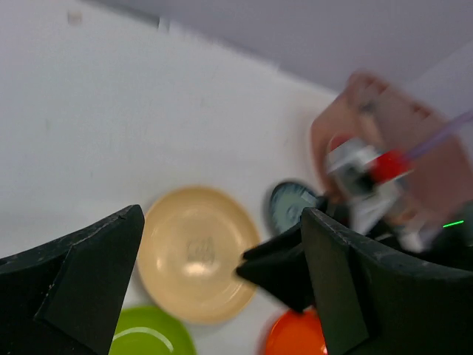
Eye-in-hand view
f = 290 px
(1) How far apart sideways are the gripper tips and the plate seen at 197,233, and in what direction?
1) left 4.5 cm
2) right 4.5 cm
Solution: 1) left 4.5 cm
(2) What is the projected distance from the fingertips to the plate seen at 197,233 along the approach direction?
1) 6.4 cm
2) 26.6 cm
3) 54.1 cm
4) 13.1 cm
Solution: 4) 13.1 cm
